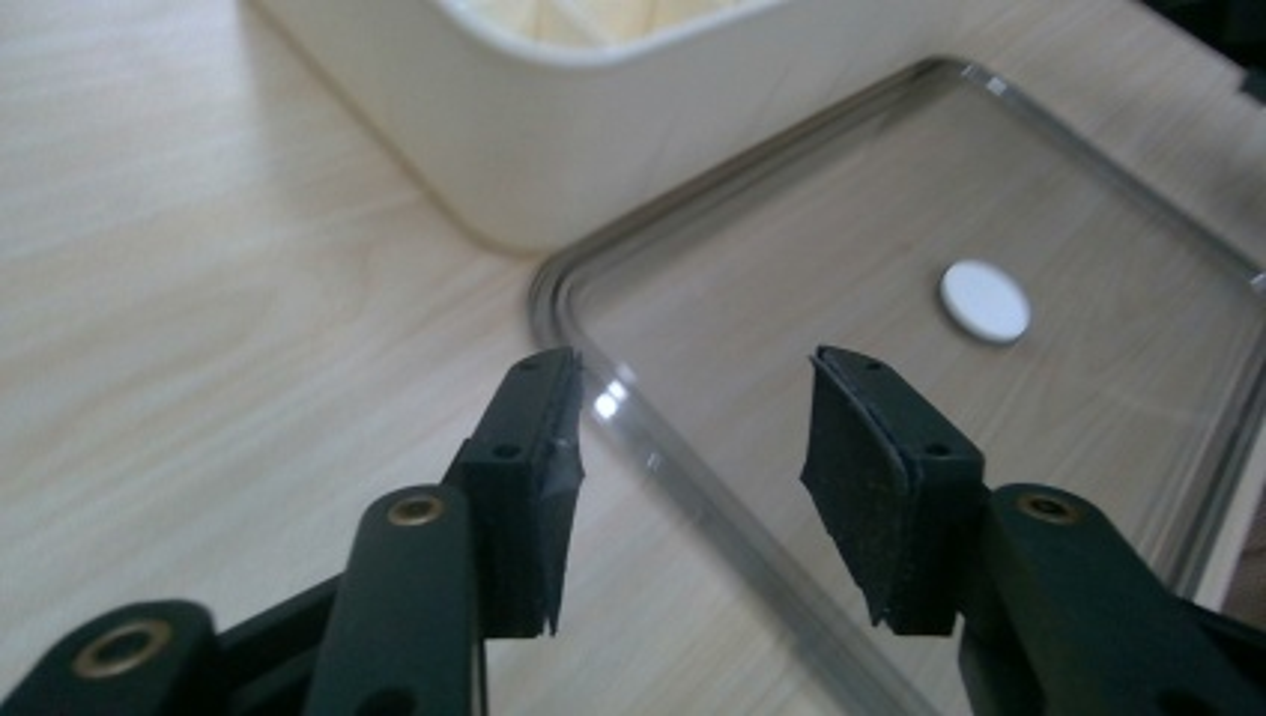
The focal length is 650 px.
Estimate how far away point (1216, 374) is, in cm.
26.6
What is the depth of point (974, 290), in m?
0.244
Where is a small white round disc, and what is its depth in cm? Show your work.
Location: (983, 302)
Opposite edges: (950, 267), (1017, 335)
Size in pixels = √((1017 − 950)² + (335 − 267)²) = 95 px
Physical size ≈ 3.5 cm
Depth = focal length × physical size / size in pixels = 650 × 3.5 / 95 = 23.9 cm
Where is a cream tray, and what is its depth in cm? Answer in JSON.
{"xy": [628, 135], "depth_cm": 17.8}
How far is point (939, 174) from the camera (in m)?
0.290
